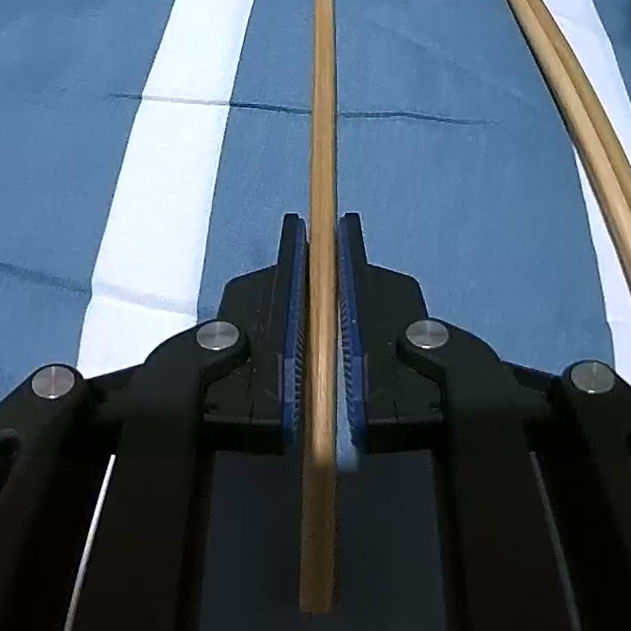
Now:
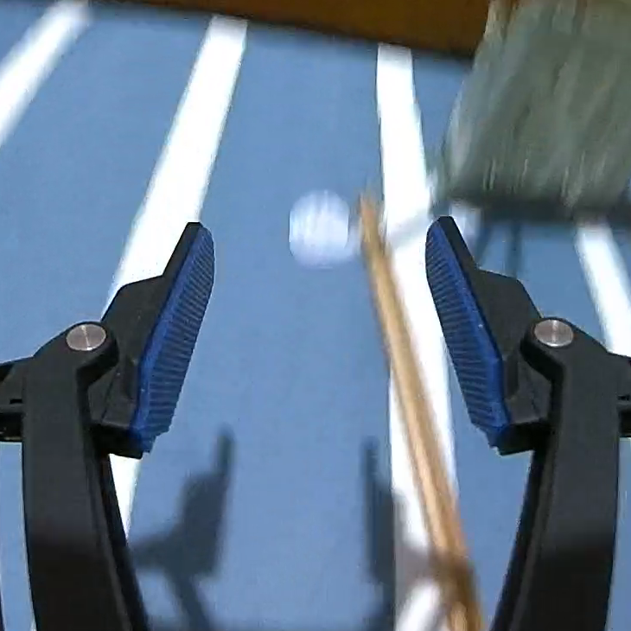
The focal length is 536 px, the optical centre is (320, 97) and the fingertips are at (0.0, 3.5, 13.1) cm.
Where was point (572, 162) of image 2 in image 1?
out of view
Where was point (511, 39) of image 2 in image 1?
out of view
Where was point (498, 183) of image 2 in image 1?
out of view
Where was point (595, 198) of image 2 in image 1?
out of view
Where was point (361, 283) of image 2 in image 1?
[507, 31]
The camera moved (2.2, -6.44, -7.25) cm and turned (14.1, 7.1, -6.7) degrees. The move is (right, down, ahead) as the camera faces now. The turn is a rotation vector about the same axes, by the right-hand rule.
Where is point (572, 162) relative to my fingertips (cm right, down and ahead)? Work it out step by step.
Match in image 1: out of view, so can't triangulate
Depth by eye ≈ 28.8 cm
Right of the camera ≈ 14.8 cm
Down from the camera ≈ 3.8 cm
From the fingertips = (right, down, depth) − fingertips = (14.8, 3.8, 28.8) − (0.0, 3.5, 13.1) = (14.8, 0.3, 15.7) cm
Between the fingers? no
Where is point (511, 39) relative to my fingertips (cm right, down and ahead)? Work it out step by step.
Match in image 1: out of view, so can't triangulate
Depth by eye ≈ 25.3 cm
Right of the camera ≈ 9.4 cm
Down from the camera ≈ -2.9 cm
From the fingertips = (right, down, depth) − fingertips = (9.4, -2.9, 25.3) − (0.0, 3.5, 13.1) = (9.4, -6.4, 12.2) cm
Between the fingers? no
